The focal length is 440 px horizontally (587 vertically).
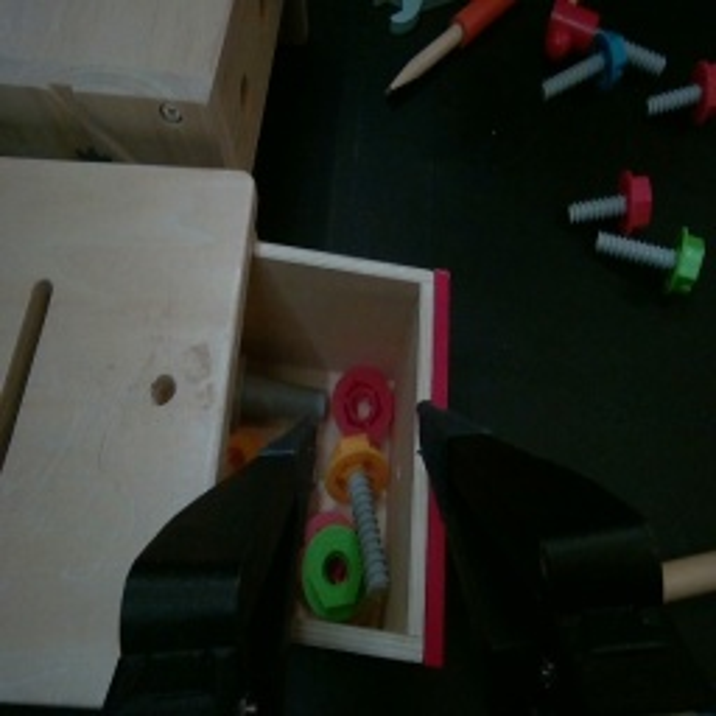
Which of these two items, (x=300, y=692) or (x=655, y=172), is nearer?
(x=300, y=692)

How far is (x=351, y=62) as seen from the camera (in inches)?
14.11

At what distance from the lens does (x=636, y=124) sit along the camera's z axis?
1.112 ft

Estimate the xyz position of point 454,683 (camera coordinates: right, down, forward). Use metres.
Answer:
(0.049, 0.125, 0.225)

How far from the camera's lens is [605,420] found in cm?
26.7

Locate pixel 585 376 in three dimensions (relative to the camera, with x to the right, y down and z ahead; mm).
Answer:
(143, 7, 276)

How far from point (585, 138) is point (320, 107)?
20.6 centimetres

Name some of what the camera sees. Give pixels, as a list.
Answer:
- red-sided box (440, 348)

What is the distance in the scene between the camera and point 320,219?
12.23 inches

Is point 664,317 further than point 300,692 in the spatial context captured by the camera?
Yes

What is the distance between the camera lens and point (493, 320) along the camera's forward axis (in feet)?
0.943

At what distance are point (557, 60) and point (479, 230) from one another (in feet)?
0.500

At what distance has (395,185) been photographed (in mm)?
319

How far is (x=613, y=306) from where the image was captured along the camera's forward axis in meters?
0.291

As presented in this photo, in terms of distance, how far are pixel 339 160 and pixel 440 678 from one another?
0.263m

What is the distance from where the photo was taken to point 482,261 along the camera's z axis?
301mm

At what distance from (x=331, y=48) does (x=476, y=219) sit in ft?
0.554

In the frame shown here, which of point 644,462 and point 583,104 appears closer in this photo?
point 644,462
